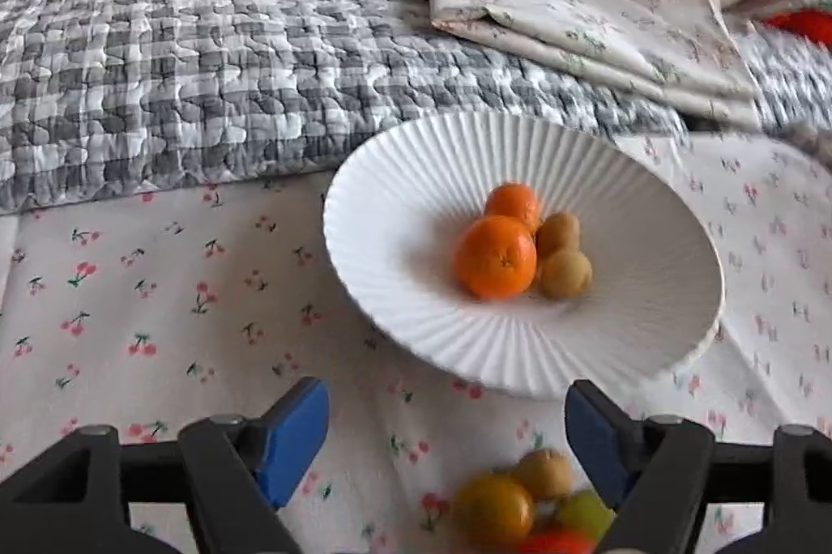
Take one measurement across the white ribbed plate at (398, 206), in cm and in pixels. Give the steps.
True span ≈ 21.1 cm
Edges: (328, 192), (717, 319)
Span in the image = √((717 − 328)² + (319 − 192)²) = 409 px
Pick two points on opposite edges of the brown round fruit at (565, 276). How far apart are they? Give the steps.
True span ≈ 2.7 cm
Edges: (565, 249), (565, 299)
Span in the image = 299 − 249 = 50 px
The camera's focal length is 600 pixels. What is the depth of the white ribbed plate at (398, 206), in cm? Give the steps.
Distance = focal length × true span ÷ span in the image = 600 × 21.1 ÷ 409 = 31.0 cm
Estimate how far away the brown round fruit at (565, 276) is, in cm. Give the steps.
Distance = focal length × true span ÷ span in the image = 600 × 2.7 ÷ 50 = 32.4 cm
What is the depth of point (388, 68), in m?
0.400
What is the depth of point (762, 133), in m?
0.495
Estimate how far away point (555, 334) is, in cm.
29.9
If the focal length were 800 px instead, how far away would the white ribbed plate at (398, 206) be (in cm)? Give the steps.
Distance = focal length × true span ÷ span in the image = 800 × 21.1 ÷ 409 = 41.3 cm
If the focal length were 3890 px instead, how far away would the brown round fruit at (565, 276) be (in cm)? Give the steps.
Distance = focal length × true span ÷ span in the image = 3890 × 2.7 ÷ 50 = 210.1 cm
